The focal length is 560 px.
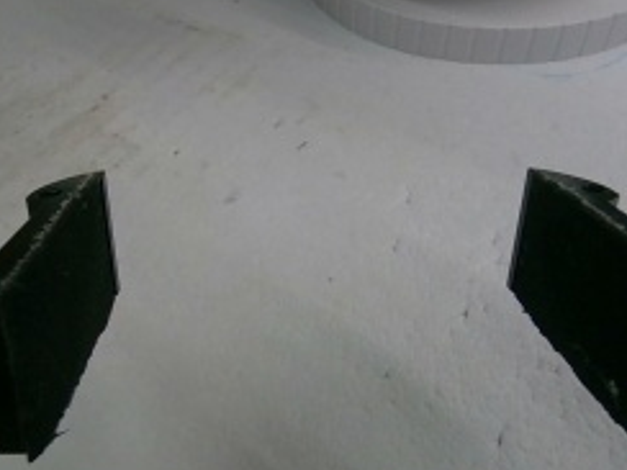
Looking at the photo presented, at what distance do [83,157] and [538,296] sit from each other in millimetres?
157

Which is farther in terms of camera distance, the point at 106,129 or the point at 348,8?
the point at 348,8

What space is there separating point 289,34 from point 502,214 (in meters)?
0.122

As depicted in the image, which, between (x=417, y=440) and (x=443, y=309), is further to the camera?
(x=443, y=309)

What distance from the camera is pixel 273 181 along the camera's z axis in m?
0.182

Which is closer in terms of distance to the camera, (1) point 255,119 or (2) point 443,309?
(2) point 443,309

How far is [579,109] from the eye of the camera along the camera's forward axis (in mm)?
198

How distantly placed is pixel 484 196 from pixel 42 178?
0.148 m

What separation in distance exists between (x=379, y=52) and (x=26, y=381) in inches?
7.45

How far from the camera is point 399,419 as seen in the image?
0.132 metres

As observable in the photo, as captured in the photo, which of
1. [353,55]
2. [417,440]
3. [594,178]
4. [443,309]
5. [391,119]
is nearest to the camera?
[417,440]

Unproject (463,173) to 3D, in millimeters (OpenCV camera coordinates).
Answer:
(47, -20, 181)

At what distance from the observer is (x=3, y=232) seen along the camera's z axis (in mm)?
173

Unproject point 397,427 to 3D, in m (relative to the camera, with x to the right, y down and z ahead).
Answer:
(0.019, 0.045, 0.131)

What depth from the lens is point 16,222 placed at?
176mm

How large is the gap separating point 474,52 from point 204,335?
0.147 meters

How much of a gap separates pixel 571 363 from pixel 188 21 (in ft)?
0.710

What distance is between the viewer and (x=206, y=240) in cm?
16.8

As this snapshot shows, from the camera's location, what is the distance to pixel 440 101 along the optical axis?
204 millimetres

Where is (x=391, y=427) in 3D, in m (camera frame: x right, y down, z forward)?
(0.018, 0.045, 0.131)

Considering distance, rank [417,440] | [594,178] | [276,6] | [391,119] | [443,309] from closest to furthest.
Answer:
[417,440]
[443,309]
[594,178]
[391,119]
[276,6]

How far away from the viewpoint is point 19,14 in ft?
0.865

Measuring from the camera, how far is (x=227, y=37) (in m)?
0.238
